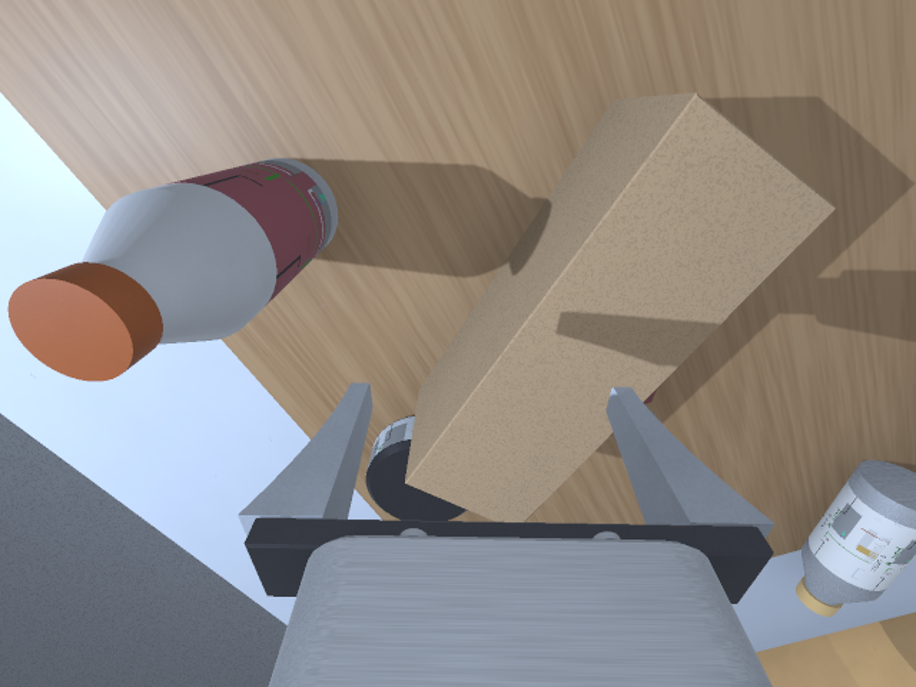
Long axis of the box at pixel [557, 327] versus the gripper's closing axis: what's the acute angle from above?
roughly 60 deg
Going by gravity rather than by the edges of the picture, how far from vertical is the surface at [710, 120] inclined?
roughly 90 deg
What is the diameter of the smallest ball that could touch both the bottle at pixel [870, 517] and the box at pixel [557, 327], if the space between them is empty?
roughly 24.4 centimeters
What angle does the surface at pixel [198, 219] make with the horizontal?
roughly 64 deg
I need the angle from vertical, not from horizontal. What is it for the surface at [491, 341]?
roughly 0 deg
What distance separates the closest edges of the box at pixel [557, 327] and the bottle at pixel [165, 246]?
roughly 9.7 centimeters
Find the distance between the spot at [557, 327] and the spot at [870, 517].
roughly 32.1 centimeters
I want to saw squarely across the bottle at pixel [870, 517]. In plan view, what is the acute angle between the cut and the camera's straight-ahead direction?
roughly 86 deg
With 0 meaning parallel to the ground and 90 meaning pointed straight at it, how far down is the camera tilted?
roughly 62 deg
